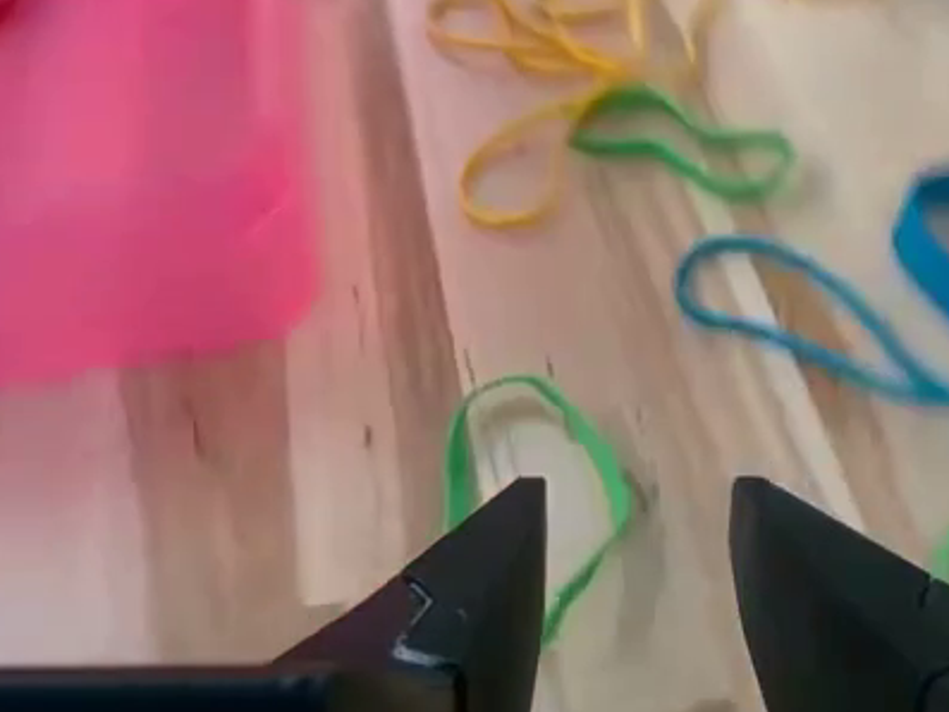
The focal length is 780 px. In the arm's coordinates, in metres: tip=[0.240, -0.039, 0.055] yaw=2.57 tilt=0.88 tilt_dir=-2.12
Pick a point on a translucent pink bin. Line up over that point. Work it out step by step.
Translucent pink bin: at (65, 230)
Where the gripper would land: (637, 637)
Error right in the picture ~ -0.167 m
Error up in the picture ~ 0.116 m
Picture right, in the arm's axes = (cos(yaw), sin(yaw)) = (cos(2.57), sin(2.57)) = (-0.841, 0.541)
Picture up, in the arm's axes = (-sin(yaw), cos(yaw)) = (-0.541, -0.841)
Move = error right * picture right + error up * picture up = -0.167 * (-0.841, 0.541) + 0.116 * (-0.541, -0.841) = (0.078, -0.188) m
Target = tip + move = (0.240, -0.039) + (0.078, -0.188) = (0.318, -0.227) m
Distance to move = sqrt(0.078**2 + (-0.188)**2) = 0.204 m
Lined up already (within 0.02 m)? 0.204 >= 0.02, so no
